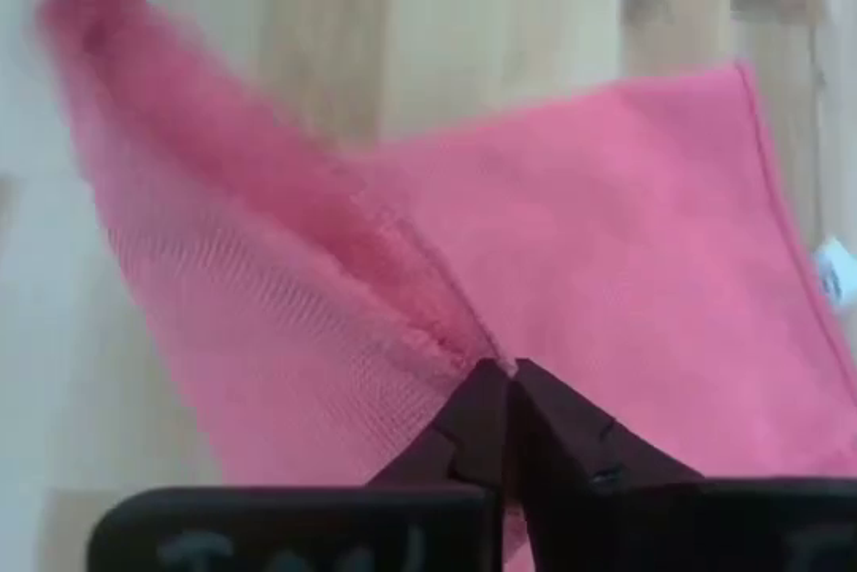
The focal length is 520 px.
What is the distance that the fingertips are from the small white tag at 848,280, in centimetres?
15.3 cm
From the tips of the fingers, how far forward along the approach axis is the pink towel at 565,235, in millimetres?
75 mm
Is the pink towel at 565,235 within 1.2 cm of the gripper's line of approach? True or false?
false
